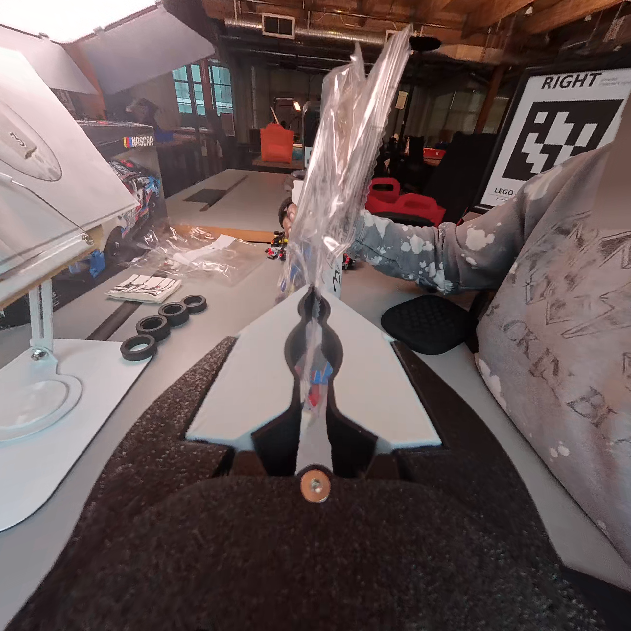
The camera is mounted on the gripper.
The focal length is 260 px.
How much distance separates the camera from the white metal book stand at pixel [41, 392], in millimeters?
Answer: Roughly 304 mm from the viewpoint.
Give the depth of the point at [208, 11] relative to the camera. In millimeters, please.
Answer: About 4964 mm from the camera.
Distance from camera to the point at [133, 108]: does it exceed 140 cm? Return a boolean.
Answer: True
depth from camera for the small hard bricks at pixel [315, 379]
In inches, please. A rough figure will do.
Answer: It's about 6 in away.
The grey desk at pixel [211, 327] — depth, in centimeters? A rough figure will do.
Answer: Depth: 44 cm.
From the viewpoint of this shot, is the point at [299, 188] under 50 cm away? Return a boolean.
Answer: True
